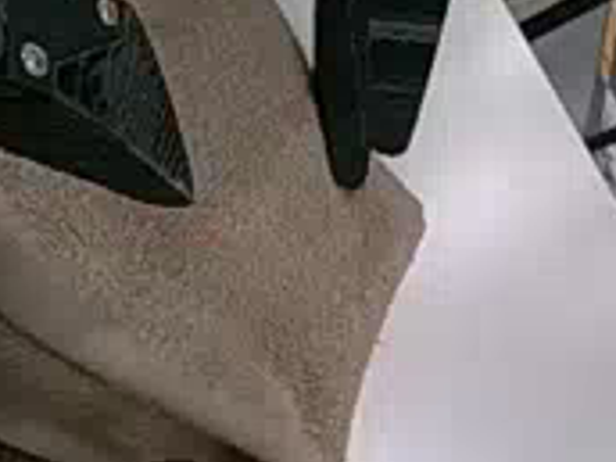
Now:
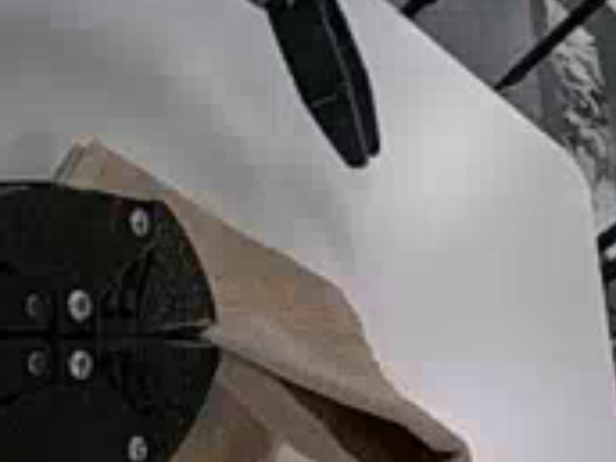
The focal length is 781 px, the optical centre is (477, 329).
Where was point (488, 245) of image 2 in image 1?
[549, 358]
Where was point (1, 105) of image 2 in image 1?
out of view
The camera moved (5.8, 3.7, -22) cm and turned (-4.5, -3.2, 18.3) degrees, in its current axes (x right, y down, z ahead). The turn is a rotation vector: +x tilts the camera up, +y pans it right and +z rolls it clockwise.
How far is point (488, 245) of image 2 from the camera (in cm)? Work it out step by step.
Same point in image 1: (549, 358)
Lens distortion: small
Corrected for the turn = (549, 358) rotated by (4.5, 3.2, -18.3) degrees = (588, 266)
Shift in x = 588 - 488 = 100 px
Pixels from centre = 588 - 477 = 111 px
Depth = (focal length * move right - pixels from centre * move ahead) / shift = (781 * 5.8 - 111 * (-22)) / 100 = (4529.8 - (-2442)) / 100 = 6971.8 / 100 = 69.7 cm
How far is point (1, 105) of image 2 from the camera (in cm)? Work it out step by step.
Same point in image 1: out of view, so can't triangulate
Depth by eye: about 41.1 cm
